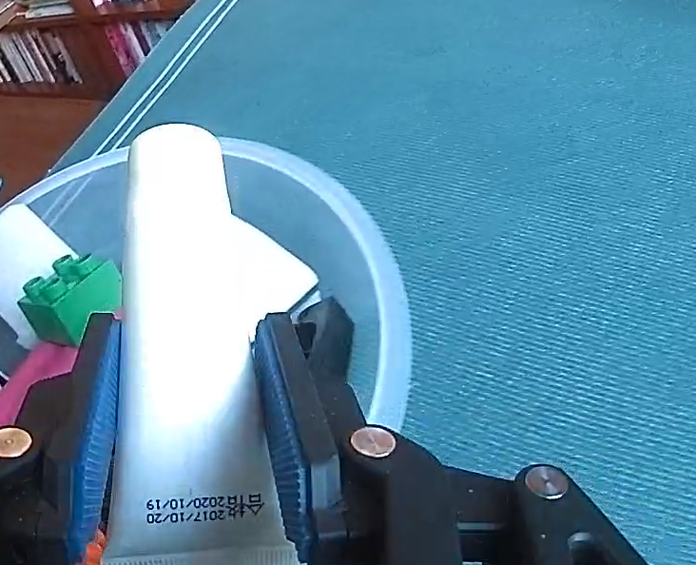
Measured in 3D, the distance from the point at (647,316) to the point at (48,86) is 2045 mm.
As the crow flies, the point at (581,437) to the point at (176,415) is 141 mm.
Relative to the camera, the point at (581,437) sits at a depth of 181 mm.
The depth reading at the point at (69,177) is 251 mm.
